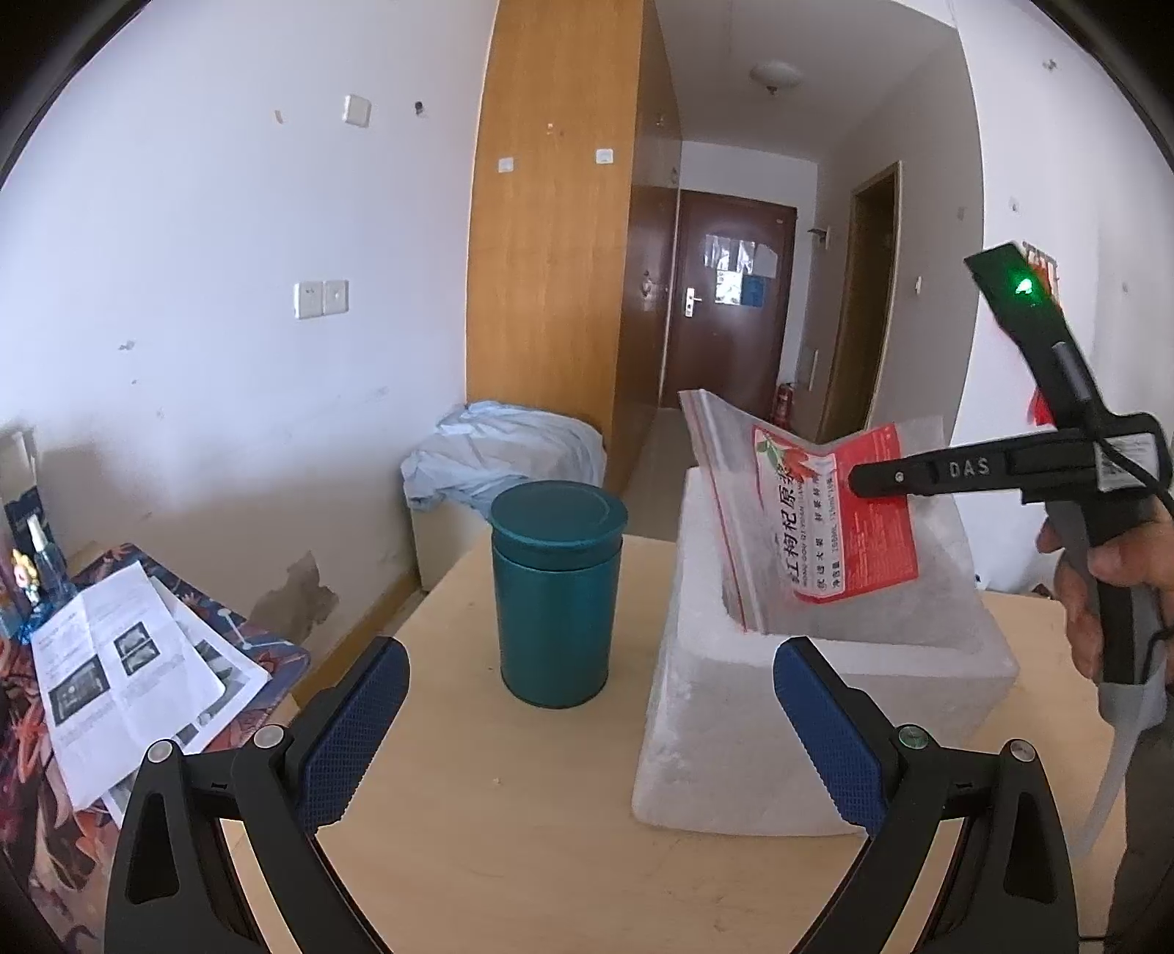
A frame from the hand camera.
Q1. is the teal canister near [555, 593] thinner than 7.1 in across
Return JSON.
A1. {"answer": true}

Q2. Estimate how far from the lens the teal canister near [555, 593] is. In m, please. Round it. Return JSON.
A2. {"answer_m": 0.26}

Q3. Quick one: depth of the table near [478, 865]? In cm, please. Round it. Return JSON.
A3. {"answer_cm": 19}

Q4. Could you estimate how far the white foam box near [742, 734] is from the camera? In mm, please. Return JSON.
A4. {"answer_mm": 166}

